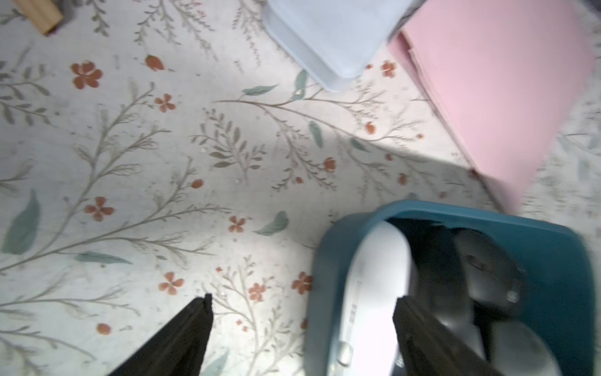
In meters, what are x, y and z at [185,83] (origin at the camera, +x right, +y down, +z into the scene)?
(-0.081, -0.069, 0.149)

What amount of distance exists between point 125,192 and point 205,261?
66 millimetres

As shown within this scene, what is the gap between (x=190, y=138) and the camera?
0.488 feet

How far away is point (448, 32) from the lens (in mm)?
206

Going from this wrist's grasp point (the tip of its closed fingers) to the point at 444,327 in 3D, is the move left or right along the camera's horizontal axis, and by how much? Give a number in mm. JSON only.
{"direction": "right", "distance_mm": 49}

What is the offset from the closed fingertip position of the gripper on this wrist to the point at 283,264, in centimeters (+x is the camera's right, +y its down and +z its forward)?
(-1.3, 0.5, 6.8)

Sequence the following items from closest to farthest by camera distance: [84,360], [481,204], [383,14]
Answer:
[84,360] → [383,14] → [481,204]

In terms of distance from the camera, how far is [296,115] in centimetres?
17.3

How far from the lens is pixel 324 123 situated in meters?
0.180

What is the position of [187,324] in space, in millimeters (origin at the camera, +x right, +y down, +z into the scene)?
(-41, 47, 77)

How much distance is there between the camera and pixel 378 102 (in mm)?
198

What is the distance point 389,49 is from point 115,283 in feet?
0.920

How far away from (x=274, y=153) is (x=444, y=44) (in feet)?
0.647

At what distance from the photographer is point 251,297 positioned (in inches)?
6.11

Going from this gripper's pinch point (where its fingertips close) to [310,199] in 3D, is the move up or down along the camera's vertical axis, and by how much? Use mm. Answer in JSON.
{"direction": "up", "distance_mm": 42}

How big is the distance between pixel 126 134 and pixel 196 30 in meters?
0.085

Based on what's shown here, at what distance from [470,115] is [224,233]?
0.874 feet

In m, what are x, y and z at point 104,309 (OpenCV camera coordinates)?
(-0.119, 0.070, 0.129)

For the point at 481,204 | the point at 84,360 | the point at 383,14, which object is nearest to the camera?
the point at 84,360

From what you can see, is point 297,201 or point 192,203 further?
point 297,201

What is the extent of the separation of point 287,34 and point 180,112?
0.094 meters

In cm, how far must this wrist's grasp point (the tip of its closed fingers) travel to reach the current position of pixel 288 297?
7.5

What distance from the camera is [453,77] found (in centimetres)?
21.2

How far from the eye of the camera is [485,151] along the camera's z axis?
0.762 feet

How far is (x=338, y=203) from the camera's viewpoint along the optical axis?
0.180 metres

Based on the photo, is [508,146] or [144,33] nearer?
[144,33]

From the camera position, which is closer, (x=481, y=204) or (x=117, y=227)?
(x=117, y=227)
